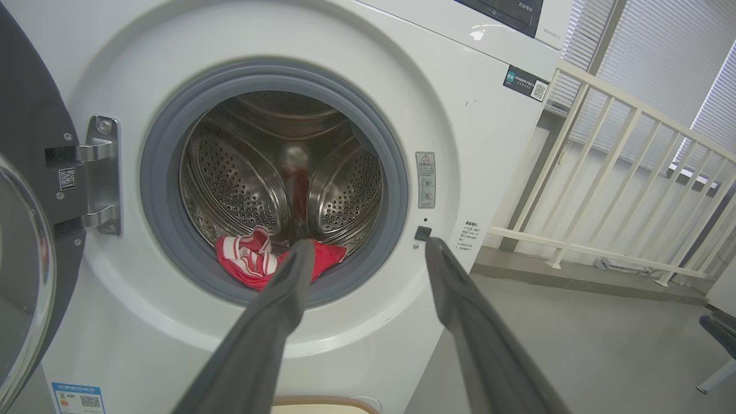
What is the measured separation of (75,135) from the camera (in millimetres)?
253

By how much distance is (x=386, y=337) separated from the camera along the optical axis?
47.4cm

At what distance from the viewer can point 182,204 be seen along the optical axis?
0.39 m

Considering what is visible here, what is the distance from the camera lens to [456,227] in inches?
16.31

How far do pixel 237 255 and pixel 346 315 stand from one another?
7.93 inches

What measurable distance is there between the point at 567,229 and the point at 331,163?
67.07 inches

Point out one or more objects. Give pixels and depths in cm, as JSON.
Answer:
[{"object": "gasket", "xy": [155, 190], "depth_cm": 33.2}, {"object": "white railing", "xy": [621, 173], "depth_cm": 162.5}, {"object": "drum", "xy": [230, 177], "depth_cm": 70.2}]

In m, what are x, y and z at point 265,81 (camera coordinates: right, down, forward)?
(-0.118, -0.159, 0.311)

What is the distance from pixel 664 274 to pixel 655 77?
1372 millimetres

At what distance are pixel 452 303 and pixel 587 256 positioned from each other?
232.8cm

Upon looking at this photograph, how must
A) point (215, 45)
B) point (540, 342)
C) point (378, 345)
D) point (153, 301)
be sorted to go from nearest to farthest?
point (215, 45) → point (153, 301) → point (378, 345) → point (540, 342)

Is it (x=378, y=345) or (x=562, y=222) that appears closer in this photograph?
(x=378, y=345)

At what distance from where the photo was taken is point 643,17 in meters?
1.35

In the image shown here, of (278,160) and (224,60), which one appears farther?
(278,160)

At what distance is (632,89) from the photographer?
1.47m

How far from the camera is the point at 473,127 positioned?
14.18 inches

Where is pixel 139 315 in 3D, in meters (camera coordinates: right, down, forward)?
(-0.318, 0.128, 0.372)

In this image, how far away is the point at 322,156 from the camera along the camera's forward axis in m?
0.71
